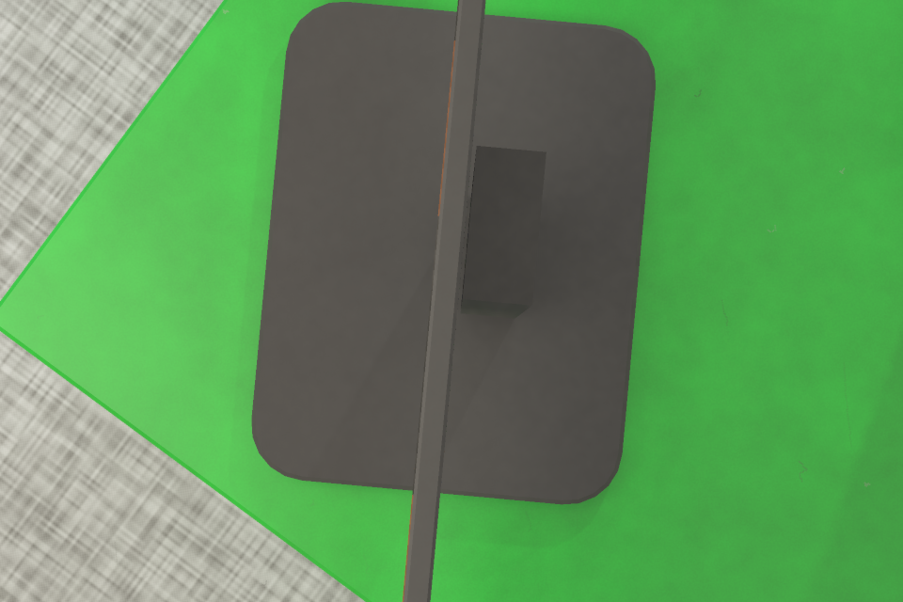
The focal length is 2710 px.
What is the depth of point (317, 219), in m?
1.24
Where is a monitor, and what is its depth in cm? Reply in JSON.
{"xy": [380, 254], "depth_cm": 123.7}
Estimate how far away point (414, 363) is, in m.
1.24
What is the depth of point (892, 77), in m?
1.25
